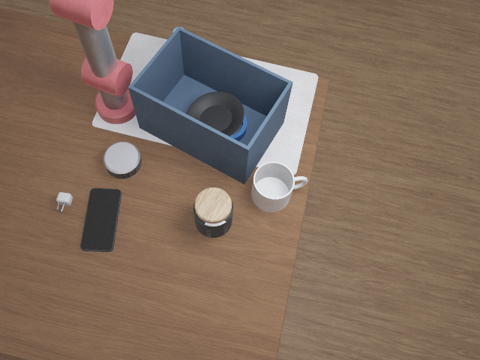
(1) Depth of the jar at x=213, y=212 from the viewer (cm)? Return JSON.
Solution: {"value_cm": 101.8}
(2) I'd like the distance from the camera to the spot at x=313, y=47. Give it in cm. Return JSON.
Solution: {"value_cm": 211.7}
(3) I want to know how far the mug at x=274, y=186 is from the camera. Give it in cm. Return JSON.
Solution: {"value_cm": 115.7}
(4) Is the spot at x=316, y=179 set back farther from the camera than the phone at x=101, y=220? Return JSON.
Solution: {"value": true}
